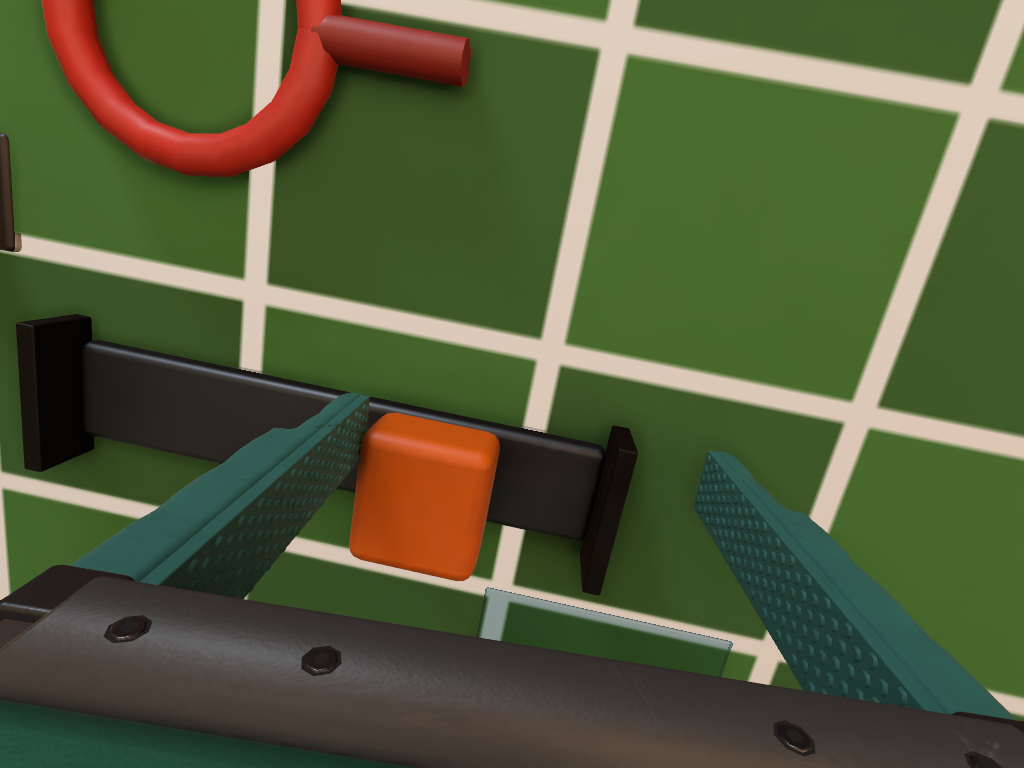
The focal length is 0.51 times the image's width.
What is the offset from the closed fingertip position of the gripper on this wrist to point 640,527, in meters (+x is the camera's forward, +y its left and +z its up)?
(0.038, -0.050, -0.039)

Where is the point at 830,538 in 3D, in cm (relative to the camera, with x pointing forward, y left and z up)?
(14.5, -8.6, -4.2)

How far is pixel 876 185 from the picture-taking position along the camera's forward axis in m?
0.201

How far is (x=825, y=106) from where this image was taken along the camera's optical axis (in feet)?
0.644

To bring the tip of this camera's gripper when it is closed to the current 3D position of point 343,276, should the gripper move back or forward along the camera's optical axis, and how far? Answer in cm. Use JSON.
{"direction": "forward", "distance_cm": 2.2}

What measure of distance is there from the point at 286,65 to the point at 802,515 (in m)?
0.244

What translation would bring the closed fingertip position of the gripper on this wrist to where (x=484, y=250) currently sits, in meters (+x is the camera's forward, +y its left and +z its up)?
(0.014, 0.020, 0.081)

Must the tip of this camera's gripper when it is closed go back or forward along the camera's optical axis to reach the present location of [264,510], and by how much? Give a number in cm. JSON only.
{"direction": "back", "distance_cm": 8.0}

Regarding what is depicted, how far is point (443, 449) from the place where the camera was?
19.2 centimetres

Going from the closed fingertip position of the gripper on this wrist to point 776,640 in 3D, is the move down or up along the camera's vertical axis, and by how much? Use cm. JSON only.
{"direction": "down", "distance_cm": 3.8}

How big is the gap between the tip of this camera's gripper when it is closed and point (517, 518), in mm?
49

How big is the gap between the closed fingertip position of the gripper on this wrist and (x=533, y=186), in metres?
0.104

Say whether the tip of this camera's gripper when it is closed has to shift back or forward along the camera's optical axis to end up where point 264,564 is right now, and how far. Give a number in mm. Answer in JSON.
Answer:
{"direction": "back", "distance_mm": 75}

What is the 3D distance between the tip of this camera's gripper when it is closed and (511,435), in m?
0.027

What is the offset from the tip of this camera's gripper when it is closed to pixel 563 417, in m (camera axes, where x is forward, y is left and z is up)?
(0.029, -0.014, 0.011)

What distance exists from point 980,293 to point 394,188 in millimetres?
233

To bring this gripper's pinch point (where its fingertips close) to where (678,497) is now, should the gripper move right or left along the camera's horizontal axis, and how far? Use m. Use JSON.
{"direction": "right", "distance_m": 0.066}

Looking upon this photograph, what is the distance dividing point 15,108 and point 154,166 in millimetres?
62

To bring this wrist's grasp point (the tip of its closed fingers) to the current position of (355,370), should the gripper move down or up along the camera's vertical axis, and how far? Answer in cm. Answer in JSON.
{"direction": "up", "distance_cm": 3.2}

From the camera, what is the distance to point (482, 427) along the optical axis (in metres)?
0.233
